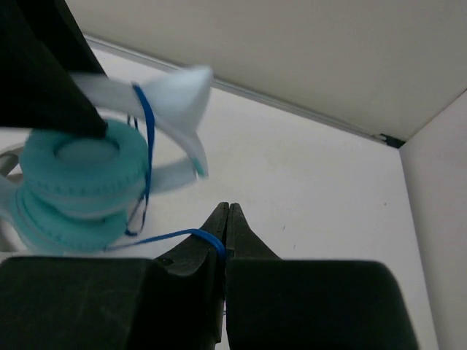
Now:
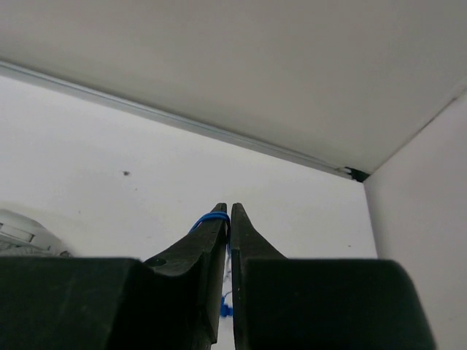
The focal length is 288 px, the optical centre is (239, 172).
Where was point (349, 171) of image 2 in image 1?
[385, 138]
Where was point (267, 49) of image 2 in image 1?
[313, 12]
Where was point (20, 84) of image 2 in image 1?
hidden
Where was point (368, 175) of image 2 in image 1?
[403, 142]
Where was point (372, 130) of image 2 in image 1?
[411, 96]
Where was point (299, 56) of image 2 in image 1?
[344, 18]
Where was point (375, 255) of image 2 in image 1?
[409, 215]
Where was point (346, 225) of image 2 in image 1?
[381, 186]
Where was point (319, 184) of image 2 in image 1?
[356, 148]
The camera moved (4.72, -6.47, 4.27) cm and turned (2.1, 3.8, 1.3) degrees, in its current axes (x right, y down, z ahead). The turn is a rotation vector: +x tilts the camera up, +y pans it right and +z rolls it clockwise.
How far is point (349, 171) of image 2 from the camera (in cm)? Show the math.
Match in image 1: (385, 138)
Lens distortion: small
Corrected for the turn = (385, 138) rotated by (-2.1, -3.8, -1.3) degrees = (361, 147)
Parallax in y = 147 - 171 = -24 px
Pixels from centre = 147 - 172 = -25 px
Depth = (focal length × move down - pixels from centre × move ahead) / parallax = (288 × (-6.47) - (-25) × 4.27) / (-24) = (-1863.36 - (-106.75)) / (-24) = -1756.61 / (-24) = 73.2 cm
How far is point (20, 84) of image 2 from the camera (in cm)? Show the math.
Match in image 1: hidden, so can't triangulate
Estimated depth ≈ 55.7 cm
